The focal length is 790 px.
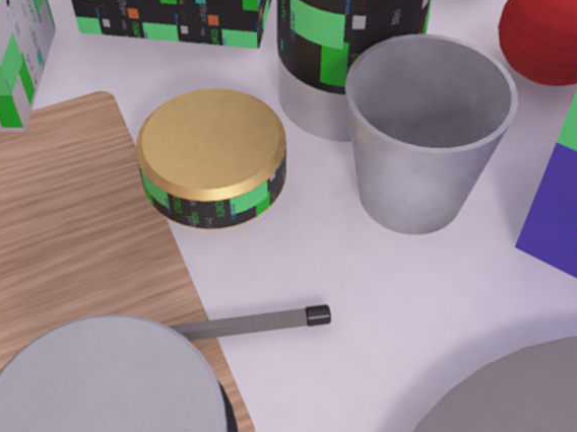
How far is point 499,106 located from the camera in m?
0.406

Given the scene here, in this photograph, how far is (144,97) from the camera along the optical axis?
507 millimetres

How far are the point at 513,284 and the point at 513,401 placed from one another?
7.5cm

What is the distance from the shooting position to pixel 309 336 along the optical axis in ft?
1.327

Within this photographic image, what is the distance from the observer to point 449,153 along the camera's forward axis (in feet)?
1.211

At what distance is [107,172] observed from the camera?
469 mm

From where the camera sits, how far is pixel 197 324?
39.7cm

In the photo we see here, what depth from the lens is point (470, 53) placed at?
0.414 meters

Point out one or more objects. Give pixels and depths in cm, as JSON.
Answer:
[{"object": "cup", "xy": [429, 113], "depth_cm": 45.0}, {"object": "can", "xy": [212, 158], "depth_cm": 42.9}]

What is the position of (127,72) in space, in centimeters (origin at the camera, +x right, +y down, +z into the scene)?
(-10.8, -9.6, 52.2)

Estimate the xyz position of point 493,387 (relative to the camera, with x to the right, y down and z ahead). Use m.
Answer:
(0.093, 0.079, 0.369)

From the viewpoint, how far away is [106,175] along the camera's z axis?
1.533 feet
